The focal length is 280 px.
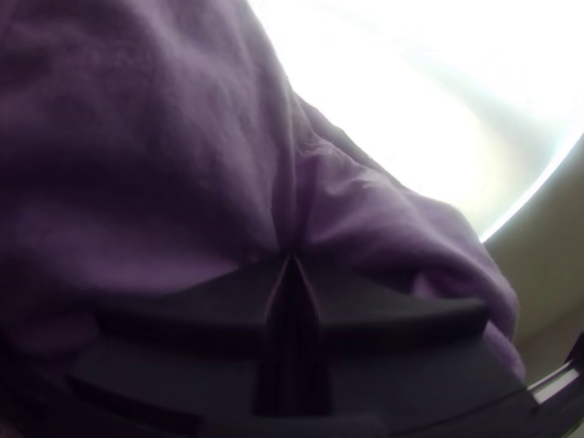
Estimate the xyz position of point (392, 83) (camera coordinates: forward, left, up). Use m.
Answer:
(0.359, -0.150, 0.198)

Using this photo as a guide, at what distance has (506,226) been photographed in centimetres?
48.0

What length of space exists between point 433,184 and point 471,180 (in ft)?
0.26

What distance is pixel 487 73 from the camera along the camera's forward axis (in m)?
0.30

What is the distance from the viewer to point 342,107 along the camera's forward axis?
0.40 meters

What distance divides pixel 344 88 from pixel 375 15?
12.5 centimetres

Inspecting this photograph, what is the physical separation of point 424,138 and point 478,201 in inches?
7.66

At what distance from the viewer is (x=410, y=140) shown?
415 millimetres

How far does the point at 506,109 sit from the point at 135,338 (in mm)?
518

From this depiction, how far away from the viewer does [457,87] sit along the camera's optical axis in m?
0.34

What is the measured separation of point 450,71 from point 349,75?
0.523ft

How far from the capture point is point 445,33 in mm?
286

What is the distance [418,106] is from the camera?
1.225ft

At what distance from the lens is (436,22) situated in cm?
27.8

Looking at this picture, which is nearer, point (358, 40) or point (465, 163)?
point (358, 40)

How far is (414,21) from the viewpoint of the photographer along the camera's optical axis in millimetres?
287

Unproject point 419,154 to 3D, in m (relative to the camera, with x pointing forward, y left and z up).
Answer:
(0.429, -0.218, 0.105)

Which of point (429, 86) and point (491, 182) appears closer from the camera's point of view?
point (429, 86)

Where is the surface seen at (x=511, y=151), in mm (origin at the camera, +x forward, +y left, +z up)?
(377, -398, 108)

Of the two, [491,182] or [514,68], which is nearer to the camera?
[514,68]

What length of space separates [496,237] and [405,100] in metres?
0.39
